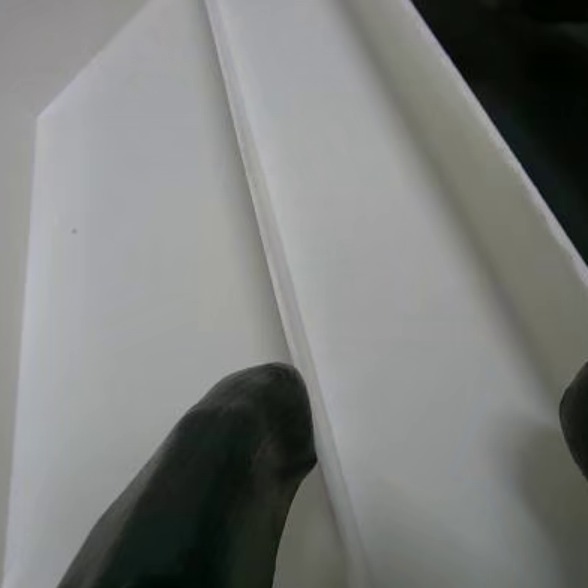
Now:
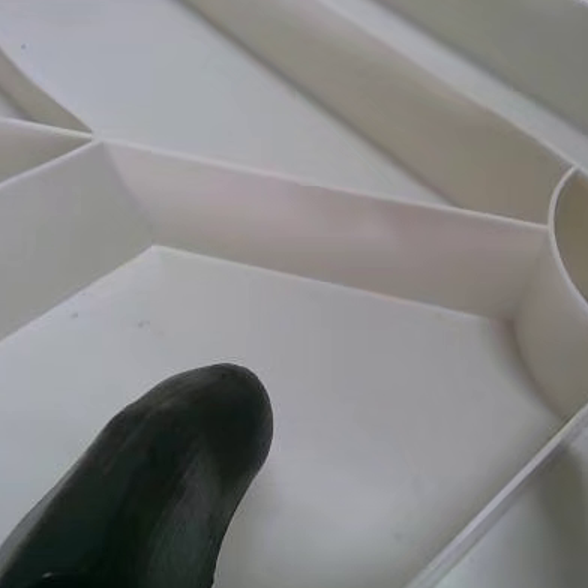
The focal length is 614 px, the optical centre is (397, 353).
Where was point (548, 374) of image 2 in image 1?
out of view
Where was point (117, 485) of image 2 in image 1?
on the gripper
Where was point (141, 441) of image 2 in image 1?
on the gripper
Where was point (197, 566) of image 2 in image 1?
on the gripper
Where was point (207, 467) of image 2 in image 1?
on the gripper
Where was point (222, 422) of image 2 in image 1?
on the gripper
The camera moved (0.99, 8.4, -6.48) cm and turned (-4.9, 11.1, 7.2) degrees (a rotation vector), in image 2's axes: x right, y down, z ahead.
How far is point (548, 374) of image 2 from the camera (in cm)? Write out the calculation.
Match in image 1: out of view, so can't triangulate
Estimated depth ~ 12.9 cm
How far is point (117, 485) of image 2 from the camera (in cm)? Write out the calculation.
Match in image 1: it moves with the camera, so can't triangulate
Estimated depth ~ 6.2 cm
